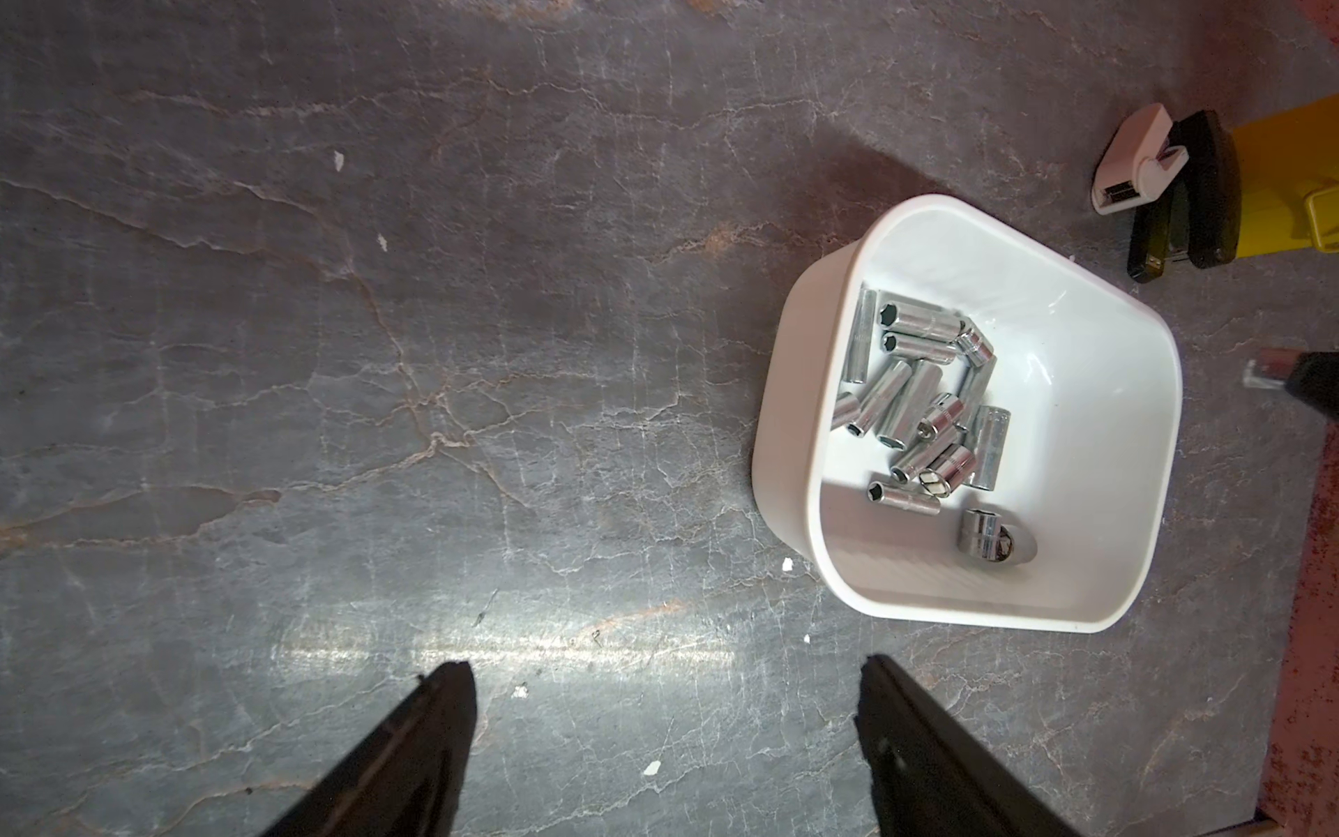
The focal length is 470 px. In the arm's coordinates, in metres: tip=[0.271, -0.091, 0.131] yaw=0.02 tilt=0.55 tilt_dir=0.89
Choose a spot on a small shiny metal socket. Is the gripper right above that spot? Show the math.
Small shiny metal socket: pixel (886, 495)
Going straight down, the gripper lands at: (563, 521)
Gap right in the picture: about 0.178 m
Gap up in the picture: about -0.003 m
Picture right, in the arm's axes = (cos(yaw), sin(yaw)) = (cos(0.02), sin(0.02)) = (1.000, 0.020)
Picture up, in the arm's axes = (-sin(yaw), cos(yaw)) = (-0.020, 1.000)
Move = gap right * picture right + gap up * picture up = 0.178 * (1.000, 0.020) + (-0.003) * (-0.020, 1.000) = (0.178, 0.001) m
New position = tip + move = (0.271, -0.091) + (0.178, 0.001) = (0.449, -0.090) m
Distance to move = sqrt(0.178^2 + 0.001^2) = 0.178 m
Lined up (within 0.02 m)? 0.178 >= 0.02, so no
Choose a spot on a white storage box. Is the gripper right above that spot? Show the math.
White storage box: pixel (1085, 379)
Going straight down, the gripper lands at: (563, 521)
Gap right in the picture: about 0.325 m
Gap up in the picture: about 0.059 m
Picture right, in the arm's axes = (cos(yaw), sin(yaw)) = (cos(0.02), sin(0.02)) = (1.000, 0.020)
Picture up, in the arm's axes = (-sin(yaw), cos(yaw)) = (-0.020, 1.000)
Move = gap right * picture right + gap up * picture up = 0.325 * (1.000, 0.020) + 0.059 * (-0.020, 1.000) = (0.324, 0.066) m
New position = tip + move = (0.271, -0.091) + (0.324, 0.066) = (0.595, -0.025) m
Distance to move = sqrt(0.324^2 + 0.066^2) = 0.331 m
Lined up (within 0.02 m)? 0.331 >= 0.02, so no
